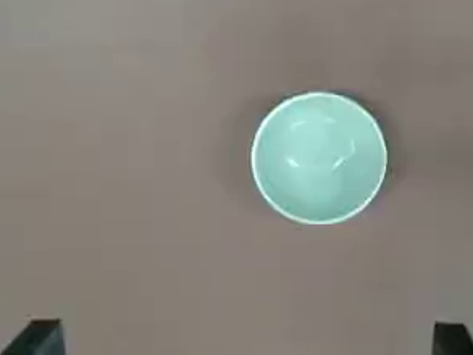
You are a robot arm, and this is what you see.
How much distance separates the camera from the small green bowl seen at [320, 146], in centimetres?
That's 60.5 centimetres.
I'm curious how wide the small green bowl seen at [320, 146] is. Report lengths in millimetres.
I'd estimate 128 millimetres.
